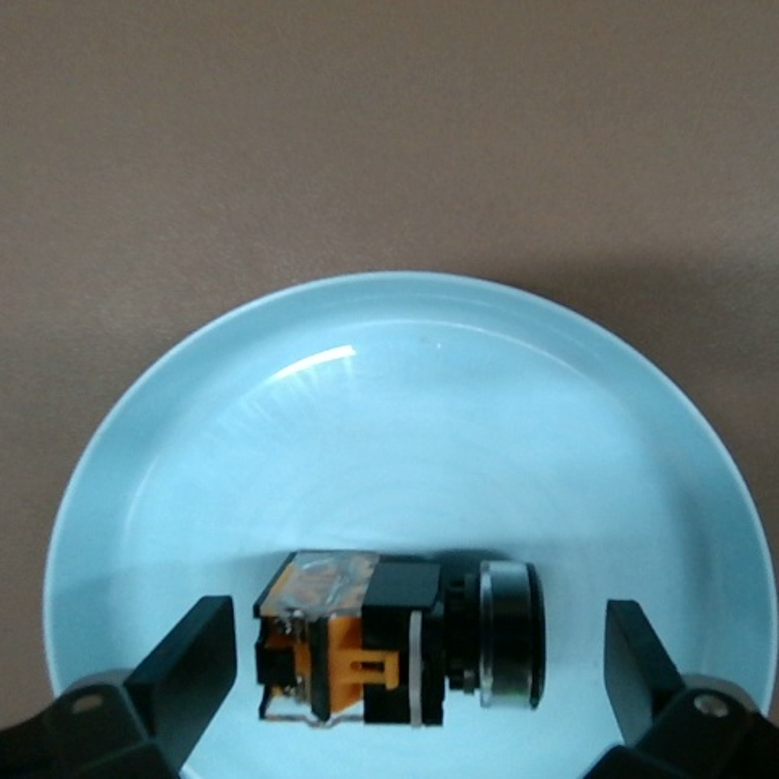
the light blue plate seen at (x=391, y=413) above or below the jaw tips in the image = Above.
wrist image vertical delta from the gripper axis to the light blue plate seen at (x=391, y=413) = 0.058 meters up.
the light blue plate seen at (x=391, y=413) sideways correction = 0.007 meters left.
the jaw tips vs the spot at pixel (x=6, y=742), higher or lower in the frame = Higher.
